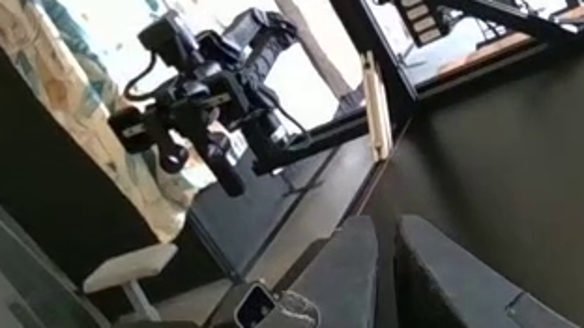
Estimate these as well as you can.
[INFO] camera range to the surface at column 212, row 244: 3.00 meters
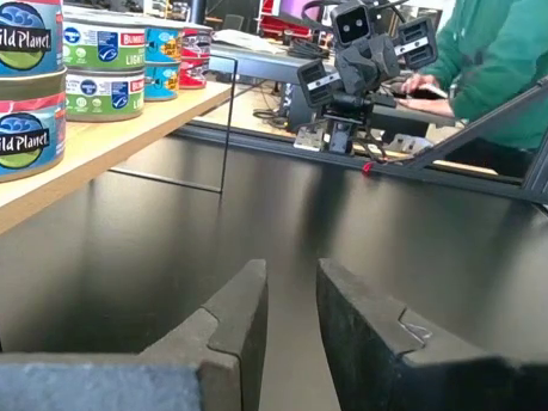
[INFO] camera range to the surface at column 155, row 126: 0.28 meters
